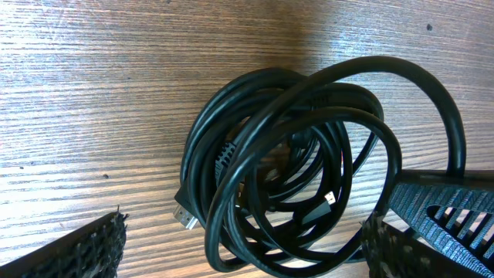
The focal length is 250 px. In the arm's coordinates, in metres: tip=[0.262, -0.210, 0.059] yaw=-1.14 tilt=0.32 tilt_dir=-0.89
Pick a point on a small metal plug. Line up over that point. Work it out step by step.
Small metal plug: pixel (184, 216)
Spot straight below the gripper: (234, 206)
Error right in the picture: about -0.021 m
Error up in the picture: about -0.028 m
Picture right, in the arm's axes = (cos(yaw), sin(yaw)) = (cos(-1.14), sin(-1.14)) = (0.418, -0.909)
Picture up, in the arm's axes = (-sin(yaw), cos(yaw)) = (0.909, 0.418)
Move = error right * picture right + error up * picture up = -0.021 * (0.418, -0.909) + (-0.028) * (0.909, 0.418) = (-0.034, 0.007) m
Target = tip + move = (0.262, -0.210) + (-0.034, 0.007) = (0.228, -0.203) m
Distance to move = sqrt((-0.034)^2 + 0.007^2) = 0.035 m
Lined up already (within 0.02 m)? 0.035 >= 0.02, so no
